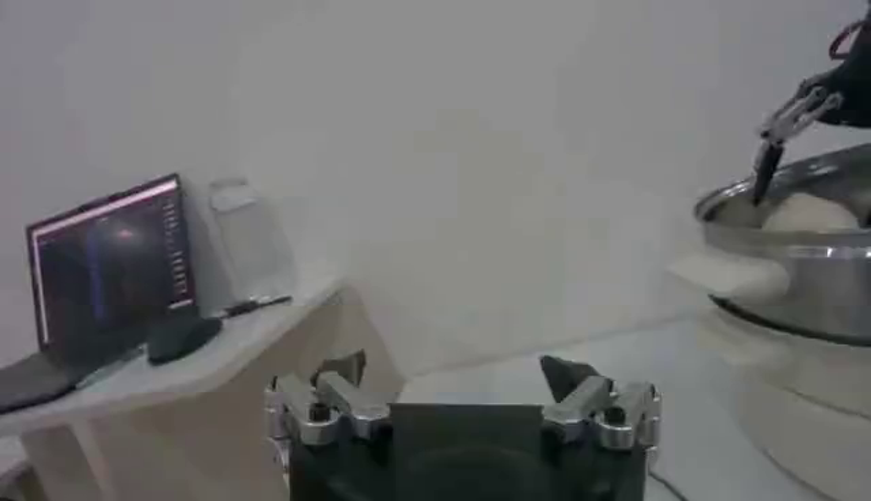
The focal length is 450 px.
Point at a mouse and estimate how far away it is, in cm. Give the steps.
Location: (180, 334)
Edges: (147, 348), (222, 323)
Span in pixels = √((222 - 147)² + (348 - 323)²) = 79 px
True span ≈ 9.6 cm
Distance = focal length · true span / span in pixels = 450 · 9.6 / 79 = 54.7 cm
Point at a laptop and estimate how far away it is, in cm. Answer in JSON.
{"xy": [110, 249], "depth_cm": 82.4}
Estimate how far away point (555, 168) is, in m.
0.660
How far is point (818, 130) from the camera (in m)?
0.588
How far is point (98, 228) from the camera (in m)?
0.834
